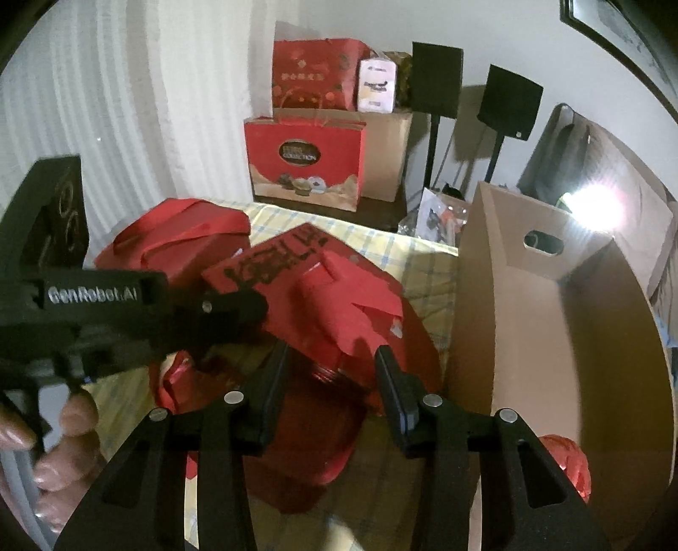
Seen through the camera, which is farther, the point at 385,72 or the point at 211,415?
the point at 385,72

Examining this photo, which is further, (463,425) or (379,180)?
(379,180)

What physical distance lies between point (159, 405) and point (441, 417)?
22.5 cm

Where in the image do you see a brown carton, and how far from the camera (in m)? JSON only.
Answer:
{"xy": [386, 157], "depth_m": 0.646}

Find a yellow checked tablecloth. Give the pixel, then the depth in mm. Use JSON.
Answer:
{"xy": [424, 259], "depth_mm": 324}

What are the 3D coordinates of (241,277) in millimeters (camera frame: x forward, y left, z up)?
(175, 63, 3)

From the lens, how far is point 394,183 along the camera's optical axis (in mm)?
706

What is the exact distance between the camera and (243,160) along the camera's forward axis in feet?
1.849

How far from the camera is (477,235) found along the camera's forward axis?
233 mm

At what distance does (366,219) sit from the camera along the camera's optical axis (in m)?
0.689

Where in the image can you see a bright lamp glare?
(593, 208)

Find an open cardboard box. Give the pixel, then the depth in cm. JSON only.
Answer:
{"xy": [551, 322], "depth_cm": 24.2}

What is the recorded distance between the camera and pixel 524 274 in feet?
0.981

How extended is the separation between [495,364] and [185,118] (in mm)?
555

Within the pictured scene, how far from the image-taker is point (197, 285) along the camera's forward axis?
0.193 meters

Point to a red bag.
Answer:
(568, 462)

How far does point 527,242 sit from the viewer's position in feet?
1.968

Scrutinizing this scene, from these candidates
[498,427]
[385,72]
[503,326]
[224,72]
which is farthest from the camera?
[385,72]

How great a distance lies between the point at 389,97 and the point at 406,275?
557 mm

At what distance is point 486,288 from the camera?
0.162m

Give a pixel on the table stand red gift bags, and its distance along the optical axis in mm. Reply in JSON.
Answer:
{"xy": [305, 165], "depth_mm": 642}

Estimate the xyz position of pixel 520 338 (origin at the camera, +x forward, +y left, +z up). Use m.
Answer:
(0.232, -0.211, -0.064)

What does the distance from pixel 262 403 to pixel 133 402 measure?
217 millimetres
